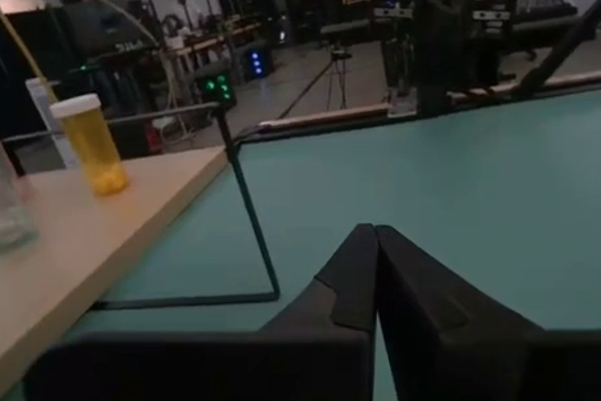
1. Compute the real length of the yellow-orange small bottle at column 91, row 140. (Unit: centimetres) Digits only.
6.5
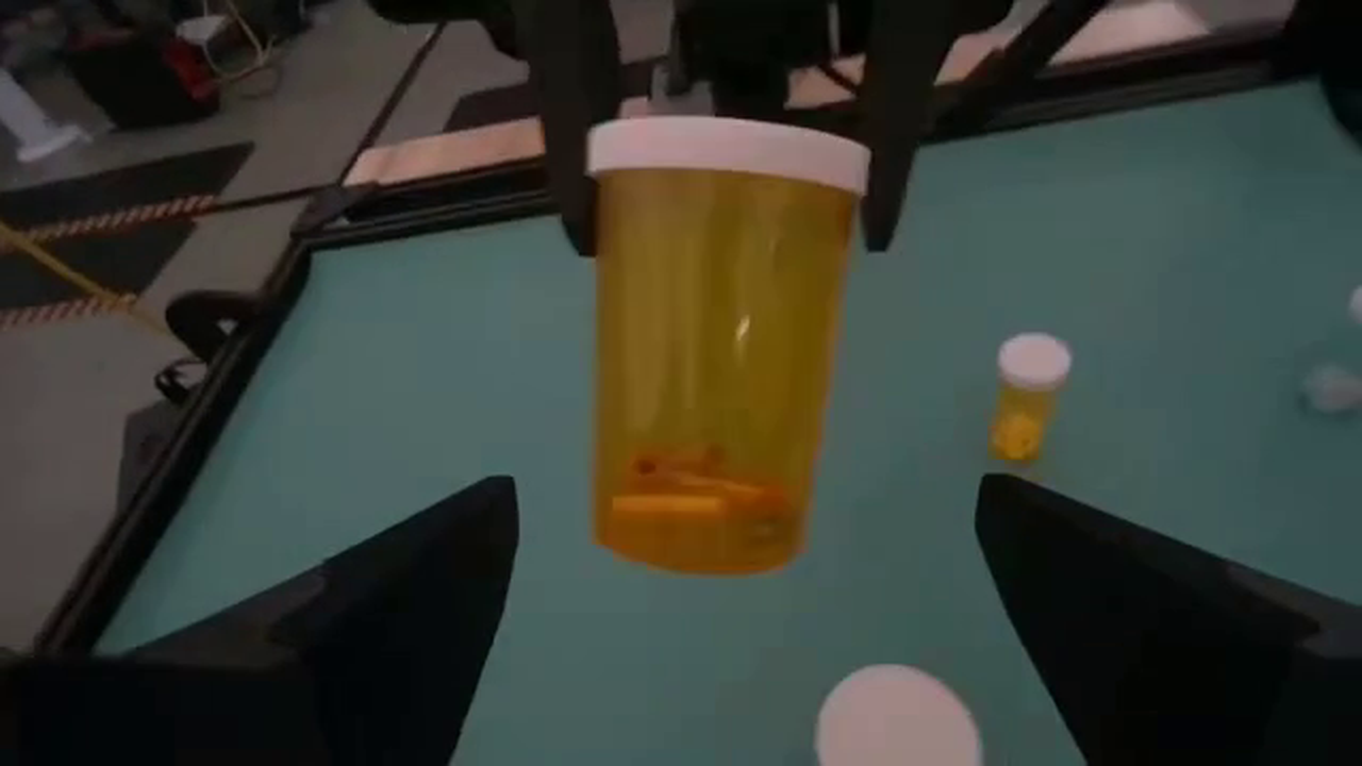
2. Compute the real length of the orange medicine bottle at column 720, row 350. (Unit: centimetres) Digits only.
6.6
